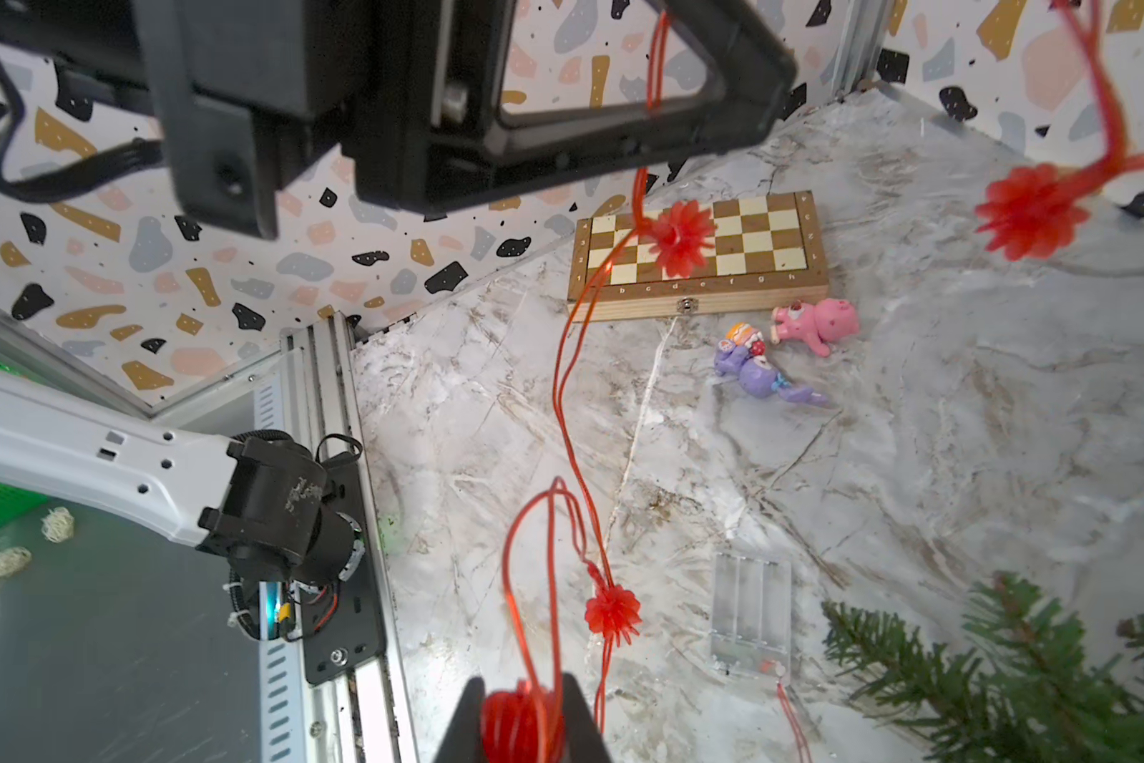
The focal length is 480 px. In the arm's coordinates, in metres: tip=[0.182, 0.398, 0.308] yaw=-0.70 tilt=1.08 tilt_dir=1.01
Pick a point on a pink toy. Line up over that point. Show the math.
Pink toy: at (820, 323)
Going straight down, the gripper lands at: (524, 700)
Offset right in the image ≈ 0.199 m
Offset up in the image ≈ 0.296 m
Image right, in the arm's axes = (cos(yaw), sin(yaw)) = (cos(-0.70), sin(-0.70)) = (0.765, -0.644)
Image up, in the arm's axes = (-sin(yaw), cos(yaw)) = (0.644, 0.765)
Move = offset right * image right + offset up * image up = 0.199 * (0.765, -0.644) + 0.296 * (0.644, 0.765) = (0.343, 0.098) m
Goal = tip + move = (0.182, 0.398) + (0.343, 0.098) = (0.525, 0.496) m
Length of the move = sqrt(0.343^2 + 0.098^2) = 0.357 m
Lined up already (within 0.02 m)? 0.357 >= 0.02, so no
